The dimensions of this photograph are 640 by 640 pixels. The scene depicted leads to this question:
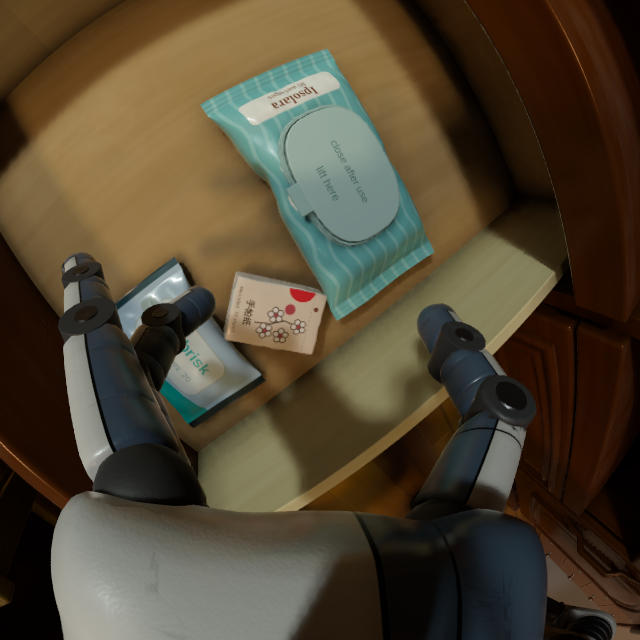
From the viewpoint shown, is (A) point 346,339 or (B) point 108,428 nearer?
(B) point 108,428

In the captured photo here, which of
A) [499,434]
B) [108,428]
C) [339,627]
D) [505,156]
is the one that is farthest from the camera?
[505,156]

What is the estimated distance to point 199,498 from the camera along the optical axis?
0.042 m

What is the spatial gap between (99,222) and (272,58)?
196 mm

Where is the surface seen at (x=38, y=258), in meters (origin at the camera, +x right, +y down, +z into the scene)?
(-0.238, -0.052, 0.184)

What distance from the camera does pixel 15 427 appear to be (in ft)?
0.352

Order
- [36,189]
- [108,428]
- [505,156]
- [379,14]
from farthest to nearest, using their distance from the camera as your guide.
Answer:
[505,156], [379,14], [36,189], [108,428]

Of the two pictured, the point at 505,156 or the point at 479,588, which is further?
the point at 505,156

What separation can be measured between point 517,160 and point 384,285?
0.747 feet

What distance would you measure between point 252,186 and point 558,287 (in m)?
0.268

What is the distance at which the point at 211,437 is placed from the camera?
0.930 ft

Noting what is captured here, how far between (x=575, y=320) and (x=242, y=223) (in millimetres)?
290

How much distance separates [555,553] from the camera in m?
0.890

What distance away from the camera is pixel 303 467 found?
0.199 meters

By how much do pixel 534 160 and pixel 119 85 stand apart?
40.6cm

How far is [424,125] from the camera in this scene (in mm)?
251

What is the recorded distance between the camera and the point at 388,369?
0.231 metres

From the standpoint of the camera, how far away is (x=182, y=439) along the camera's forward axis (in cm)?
27.5

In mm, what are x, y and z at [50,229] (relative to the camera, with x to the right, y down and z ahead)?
(-223, -75, 182)

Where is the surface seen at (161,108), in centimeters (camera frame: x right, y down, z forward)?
(-12.5, -16.7, 18.4)

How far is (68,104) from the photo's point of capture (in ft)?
0.500

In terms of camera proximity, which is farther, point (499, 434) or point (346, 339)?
point (346, 339)

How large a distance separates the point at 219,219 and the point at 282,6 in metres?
0.213
